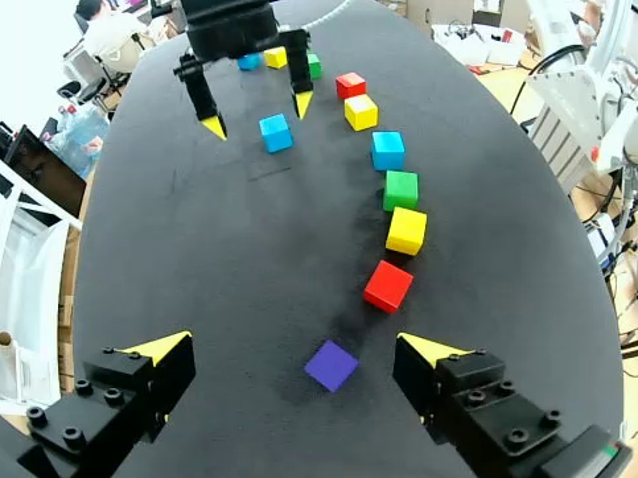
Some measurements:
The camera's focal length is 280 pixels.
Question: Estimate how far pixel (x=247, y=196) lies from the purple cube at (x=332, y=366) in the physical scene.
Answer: About 20.1cm.

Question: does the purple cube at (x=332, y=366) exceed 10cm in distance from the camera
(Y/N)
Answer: Y

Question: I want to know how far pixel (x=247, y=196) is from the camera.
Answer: Roughly 30.1cm.

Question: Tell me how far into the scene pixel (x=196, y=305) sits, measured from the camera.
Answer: Pixel (x=196, y=305) sits about 25.4cm away.

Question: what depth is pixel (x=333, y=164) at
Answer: 30.6cm.

